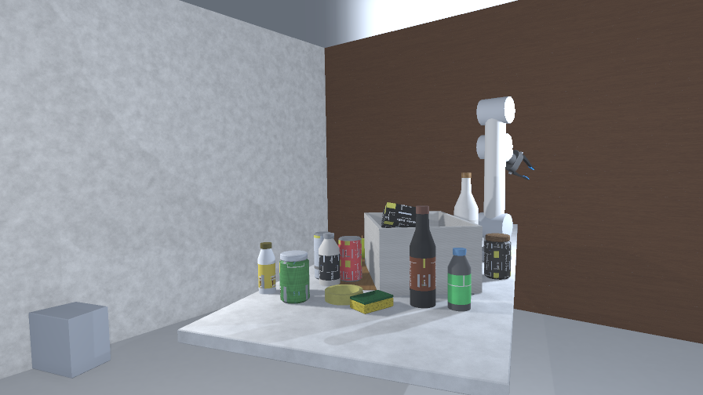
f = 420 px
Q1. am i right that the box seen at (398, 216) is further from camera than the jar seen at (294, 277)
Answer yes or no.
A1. Yes.

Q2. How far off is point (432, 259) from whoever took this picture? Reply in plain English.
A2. Roughly 95.7 cm from the viewpoint.

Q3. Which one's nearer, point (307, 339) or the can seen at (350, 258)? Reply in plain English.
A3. Looks like point (307, 339).

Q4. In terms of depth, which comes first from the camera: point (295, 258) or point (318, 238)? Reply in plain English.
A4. The nearer one is point (295, 258).

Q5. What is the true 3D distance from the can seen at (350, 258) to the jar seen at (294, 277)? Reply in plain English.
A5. Close to 22.6 cm.

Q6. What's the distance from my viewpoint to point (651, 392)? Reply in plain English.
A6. Around 219.6 cm.

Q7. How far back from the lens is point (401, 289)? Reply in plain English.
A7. 105.0 cm or so.

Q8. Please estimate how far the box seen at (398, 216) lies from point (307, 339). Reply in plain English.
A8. 61.7 cm

